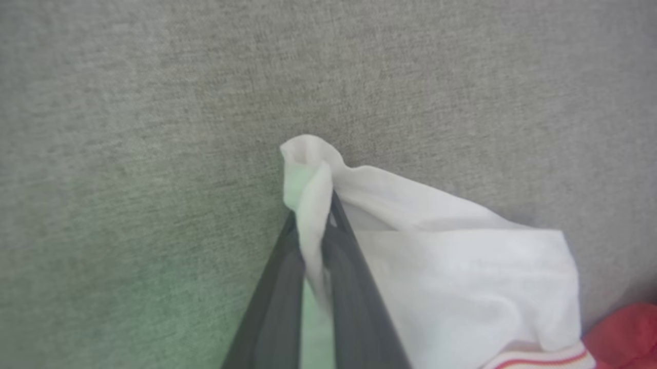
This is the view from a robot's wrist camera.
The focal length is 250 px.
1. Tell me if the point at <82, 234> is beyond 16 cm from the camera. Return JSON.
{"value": false}
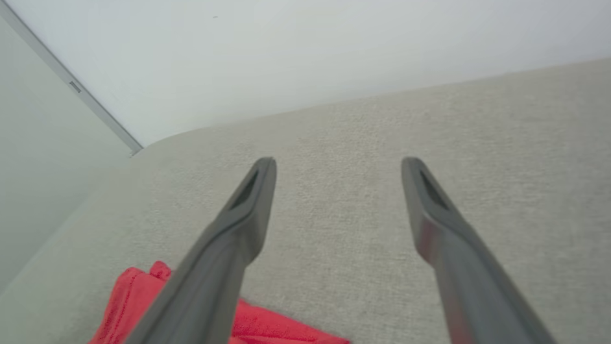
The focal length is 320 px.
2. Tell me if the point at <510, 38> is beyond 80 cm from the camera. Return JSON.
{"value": false}
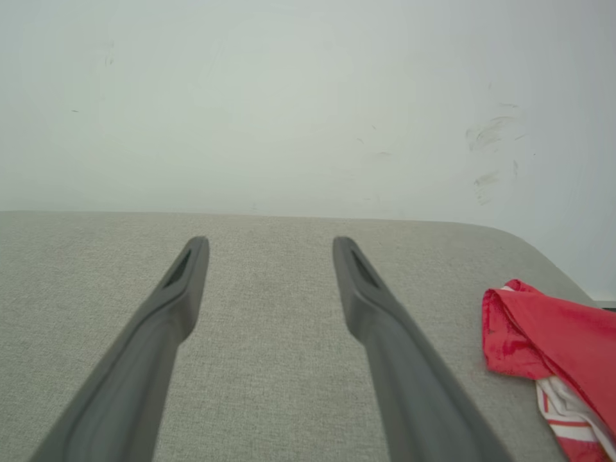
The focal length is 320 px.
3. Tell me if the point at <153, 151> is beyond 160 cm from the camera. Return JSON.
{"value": false}
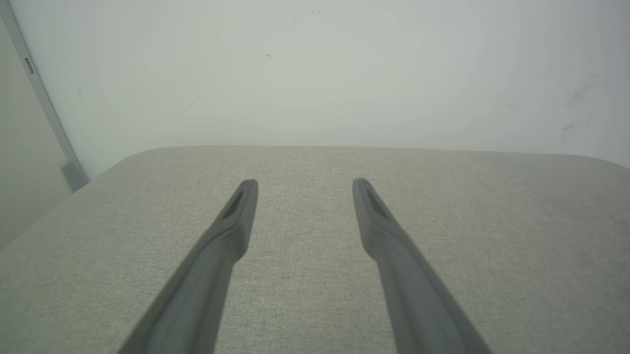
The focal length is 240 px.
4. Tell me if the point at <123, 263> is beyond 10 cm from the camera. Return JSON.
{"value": true}
